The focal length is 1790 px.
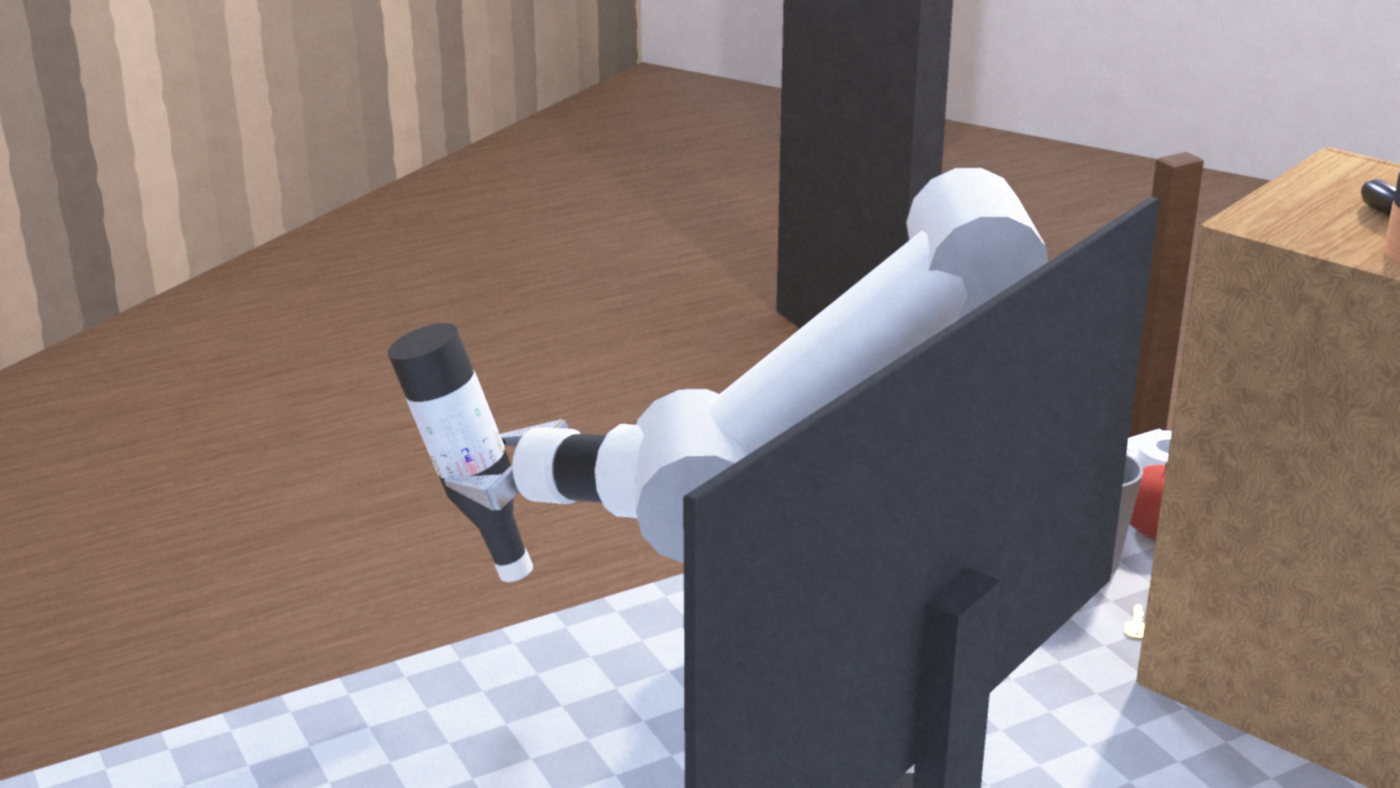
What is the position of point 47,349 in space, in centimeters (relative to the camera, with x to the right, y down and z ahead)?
(-139.5, -9.5, 383.2)

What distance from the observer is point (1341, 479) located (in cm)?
136.8

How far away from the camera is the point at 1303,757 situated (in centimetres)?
148.3

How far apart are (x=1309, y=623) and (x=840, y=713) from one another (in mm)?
492

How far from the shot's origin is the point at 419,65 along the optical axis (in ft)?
15.355

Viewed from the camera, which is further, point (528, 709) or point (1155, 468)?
point (1155, 468)

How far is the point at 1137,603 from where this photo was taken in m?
1.681

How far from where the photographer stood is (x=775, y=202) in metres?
4.573

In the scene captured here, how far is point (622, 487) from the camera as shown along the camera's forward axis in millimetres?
1367

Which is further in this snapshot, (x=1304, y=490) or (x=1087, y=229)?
(x=1087, y=229)

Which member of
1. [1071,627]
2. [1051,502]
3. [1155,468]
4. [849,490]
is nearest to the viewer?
[849,490]

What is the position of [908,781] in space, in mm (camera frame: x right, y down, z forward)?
(168, 312, 1443)

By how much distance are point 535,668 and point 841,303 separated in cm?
45.1

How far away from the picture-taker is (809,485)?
102.4 cm

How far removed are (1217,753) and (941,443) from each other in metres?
0.517

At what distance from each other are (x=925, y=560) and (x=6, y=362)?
119.73 inches

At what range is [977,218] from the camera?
4.516 feet
